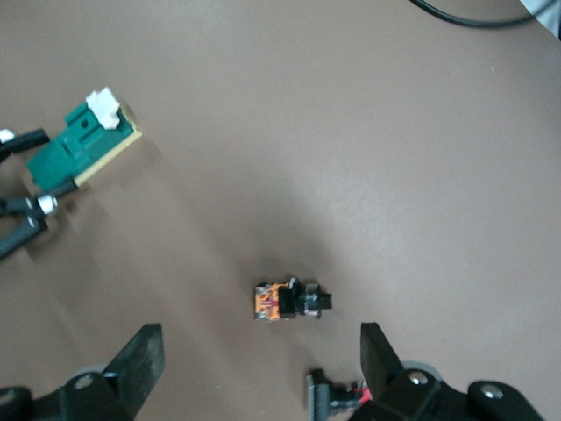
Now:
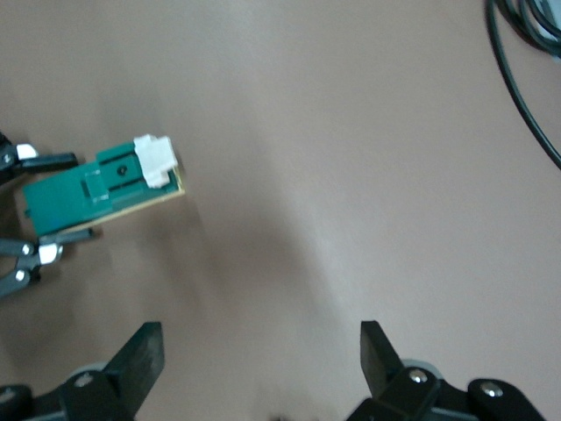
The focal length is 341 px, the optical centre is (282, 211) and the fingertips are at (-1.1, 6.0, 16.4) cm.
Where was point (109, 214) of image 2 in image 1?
[90, 165]
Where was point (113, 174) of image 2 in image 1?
[79, 128]
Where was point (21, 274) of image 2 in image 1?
[31, 221]
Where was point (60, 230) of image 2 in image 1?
[58, 186]
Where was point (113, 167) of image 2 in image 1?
[78, 123]
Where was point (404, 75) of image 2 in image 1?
out of view
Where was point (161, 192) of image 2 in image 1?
[121, 135]
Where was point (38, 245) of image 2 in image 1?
[36, 197]
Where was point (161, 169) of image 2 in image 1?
[110, 112]
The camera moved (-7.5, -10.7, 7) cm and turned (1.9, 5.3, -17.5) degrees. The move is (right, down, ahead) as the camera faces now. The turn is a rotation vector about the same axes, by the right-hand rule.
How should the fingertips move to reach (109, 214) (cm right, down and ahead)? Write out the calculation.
Match in image 1: (90, 165)
Lens distortion: small
With the camera's turn undone = (90, 165) rotated by (-1.9, -5.3, 17.5) degrees = (71, 111)
Shift in y = 111 - 214 = -103 px
Pixels from centre = 111 - 211 = -100 px
Depth = (focal length × move down - pixels from centre × move ahead) / shift = (341 × (-10.7) - (-100) × 7) / (-103) = (-3648.7 - (-700)) / (-103) = -2948.7 / (-103) = 28.6 cm
Right of the camera ≈ -14.7 cm
Down from the camera ≈ 0.2 cm
Offset = (right, down, depth) - fingertips = (-14.7, 0.2, 28.6) - (-1.1, 6.0, 16.4) = (-13.6, -5.8, 12.2) cm
Would the fingertips close on that exact spot? no
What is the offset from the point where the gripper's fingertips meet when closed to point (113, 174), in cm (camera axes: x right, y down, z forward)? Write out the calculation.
Match in image 1: (79, 128)
Lens distortion: small
With the camera's turn undone = (79, 128) rotated by (-1.9, -5.3, 17.5) degrees = (72, 71)
Shift in y = 71 - 174 = -103 px
Pixels from centre = 71 - 211 = -140 px
Depth = (focal length × move down - pixels from centre × move ahead) / shift = (341 × (-10.7) - (-140) × 7) / (-103) = (-3648.7 - (-980)) / (-103) = -2668.7 / (-103) = 25.9 cm
Right of the camera ≈ -13.0 cm
Down from the camera ≈ -2.9 cm
Offset = (right, down, depth) - fingertips = (-13.0, -2.9, 25.9) - (-1.1, 6.0, 16.4) = (-11.9, -8.9, 9.5) cm
Would the fingertips close on that exact spot? no
